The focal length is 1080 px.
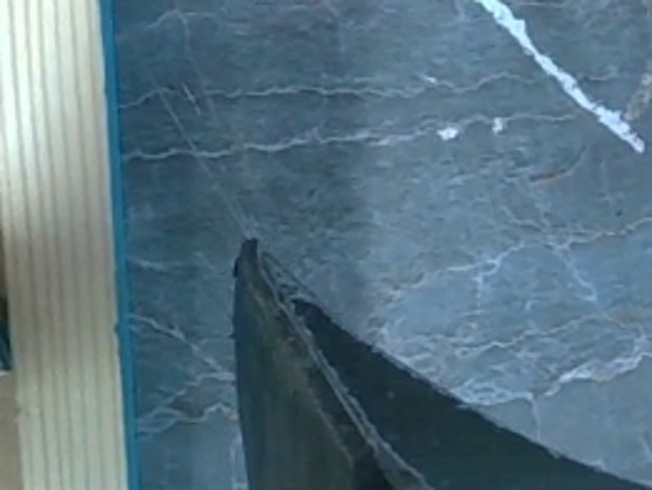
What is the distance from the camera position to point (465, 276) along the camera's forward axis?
6.60 inches

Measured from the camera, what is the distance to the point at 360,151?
161 mm

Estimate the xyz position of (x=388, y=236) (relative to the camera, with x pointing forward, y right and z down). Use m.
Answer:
(0.164, 0.008, -0.002)

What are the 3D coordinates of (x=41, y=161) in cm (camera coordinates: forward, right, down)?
(14.3, -3.9, -1.1)

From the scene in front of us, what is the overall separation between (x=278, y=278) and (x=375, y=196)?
35mm

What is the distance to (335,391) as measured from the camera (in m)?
0.096

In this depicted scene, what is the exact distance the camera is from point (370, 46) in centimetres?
15.7

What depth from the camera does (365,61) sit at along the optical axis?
15.8 centimetres

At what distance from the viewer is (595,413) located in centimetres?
17.6

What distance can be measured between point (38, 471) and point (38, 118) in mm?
51

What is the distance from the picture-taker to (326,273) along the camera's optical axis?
6.48 inches

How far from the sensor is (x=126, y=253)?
0.155 m

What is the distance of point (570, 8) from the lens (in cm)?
16.0

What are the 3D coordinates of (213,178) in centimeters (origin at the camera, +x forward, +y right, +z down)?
(15.8, -1.7, -1.0)
